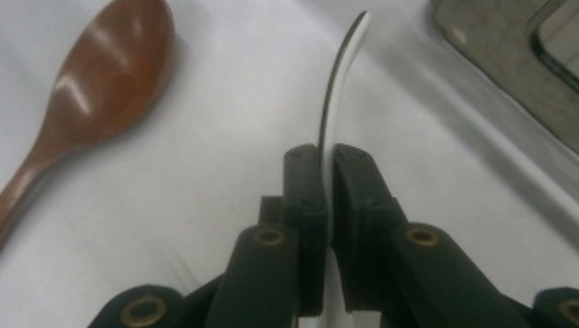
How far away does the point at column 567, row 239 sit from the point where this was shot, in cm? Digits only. 12.4
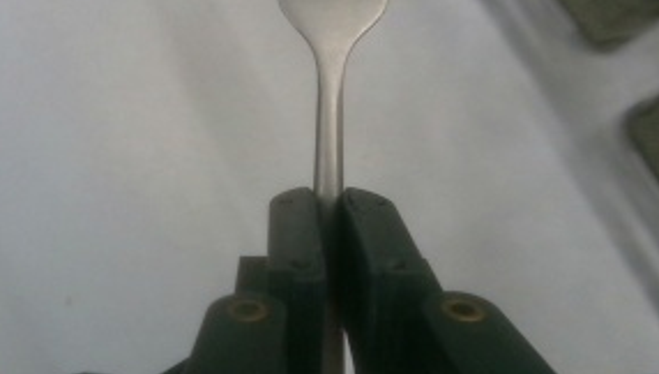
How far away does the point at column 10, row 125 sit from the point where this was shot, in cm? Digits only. 17.8
